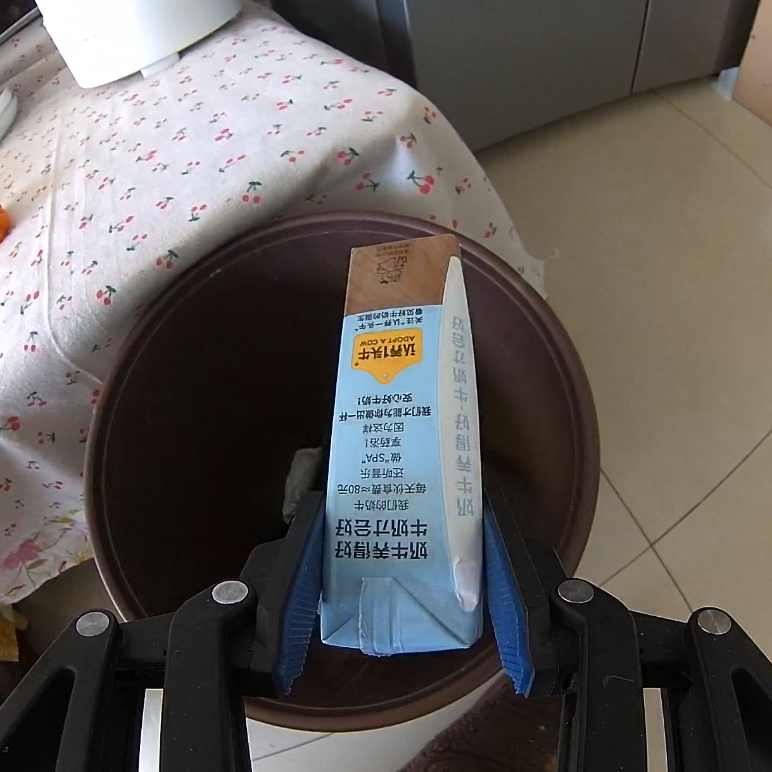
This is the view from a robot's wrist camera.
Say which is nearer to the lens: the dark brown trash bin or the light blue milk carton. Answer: light blue milk carton
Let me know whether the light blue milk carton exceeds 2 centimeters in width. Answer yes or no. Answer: yes
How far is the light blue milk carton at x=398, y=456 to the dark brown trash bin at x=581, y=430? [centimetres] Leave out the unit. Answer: 9.5
